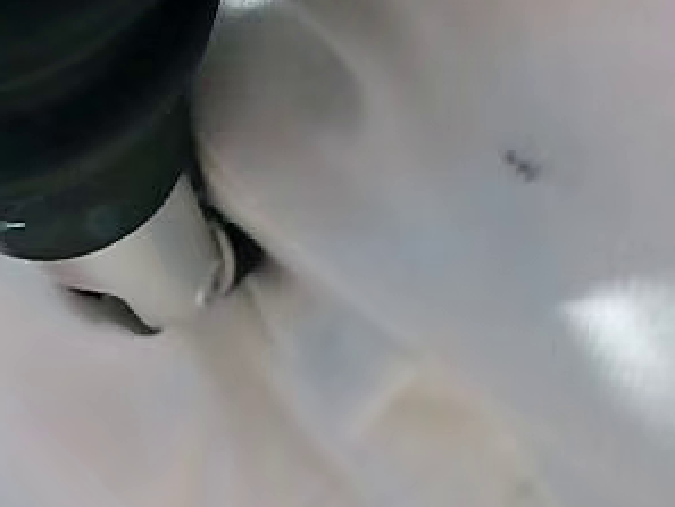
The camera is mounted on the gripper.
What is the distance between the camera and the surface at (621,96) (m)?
~0.084m

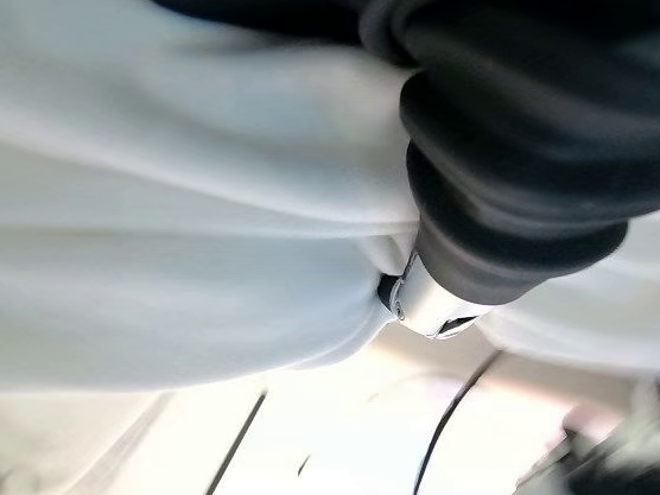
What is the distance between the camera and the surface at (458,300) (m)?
~0.081m

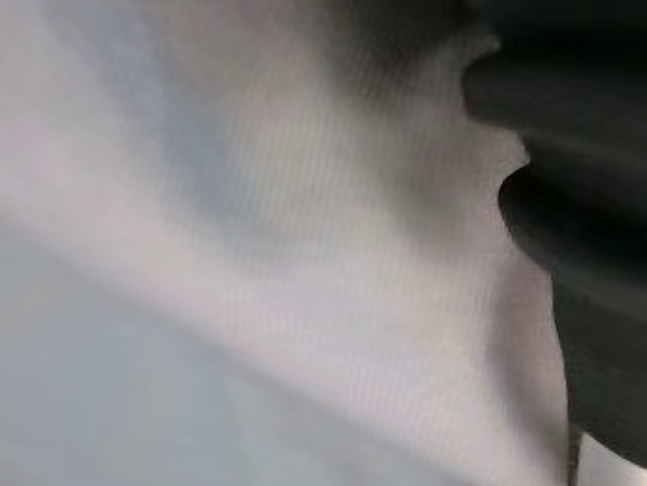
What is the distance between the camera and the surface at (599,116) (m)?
~0.047m

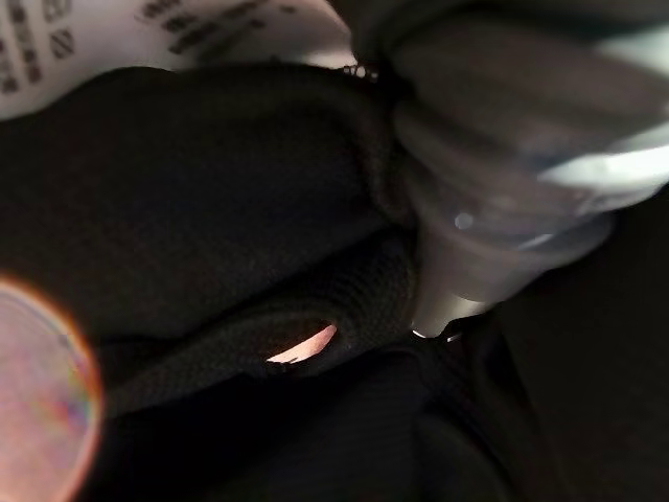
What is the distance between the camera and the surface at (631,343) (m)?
~0.061m

